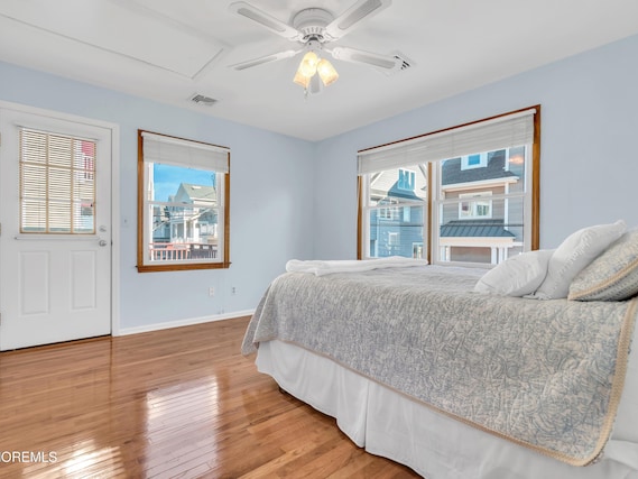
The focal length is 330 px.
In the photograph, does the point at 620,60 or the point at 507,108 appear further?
the point at 507,108

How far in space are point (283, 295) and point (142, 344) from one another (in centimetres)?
176

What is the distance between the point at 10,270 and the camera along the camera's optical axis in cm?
269

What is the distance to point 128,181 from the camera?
130 inches

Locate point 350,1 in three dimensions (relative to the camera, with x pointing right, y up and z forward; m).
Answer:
(0.19, 1.44, 2.01)

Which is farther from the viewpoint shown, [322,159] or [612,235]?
[322,159]

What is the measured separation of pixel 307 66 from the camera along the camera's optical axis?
2225 millimetres

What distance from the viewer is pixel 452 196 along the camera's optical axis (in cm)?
355

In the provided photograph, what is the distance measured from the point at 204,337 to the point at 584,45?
13.2 ft

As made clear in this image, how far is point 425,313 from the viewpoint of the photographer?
1.38 m

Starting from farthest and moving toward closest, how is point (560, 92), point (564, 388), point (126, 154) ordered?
1. point (126, 154)
2. point (560, 92)
3. point (564, 388)

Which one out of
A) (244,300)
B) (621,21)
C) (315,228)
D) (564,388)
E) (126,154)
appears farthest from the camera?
(315,228)

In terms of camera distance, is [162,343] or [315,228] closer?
[162,343]

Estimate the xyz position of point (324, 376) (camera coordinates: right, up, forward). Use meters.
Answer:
(0.03, -0.75, 1.82)

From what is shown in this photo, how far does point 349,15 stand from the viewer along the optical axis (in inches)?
73.1

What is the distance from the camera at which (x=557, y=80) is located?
109 inches

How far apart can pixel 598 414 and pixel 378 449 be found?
2.90 ft

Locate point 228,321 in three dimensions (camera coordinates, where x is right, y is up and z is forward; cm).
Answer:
(-110, -98, 390)

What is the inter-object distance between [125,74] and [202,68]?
2.42ft

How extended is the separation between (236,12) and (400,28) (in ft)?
3.82

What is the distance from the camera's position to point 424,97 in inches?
134

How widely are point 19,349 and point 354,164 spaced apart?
13.1ft

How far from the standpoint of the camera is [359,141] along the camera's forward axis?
4.33 meters
